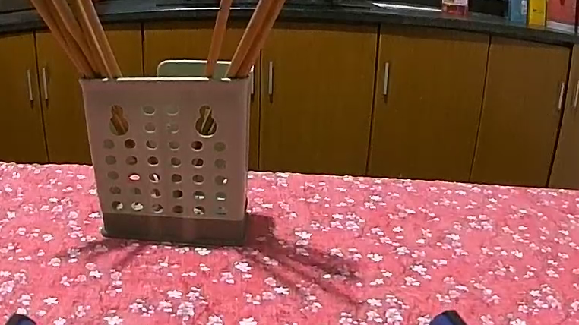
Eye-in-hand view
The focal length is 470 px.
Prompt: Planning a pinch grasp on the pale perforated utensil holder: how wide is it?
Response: To fit around the pale perforated utensil holder, the fingers should spread 131 millimeters.

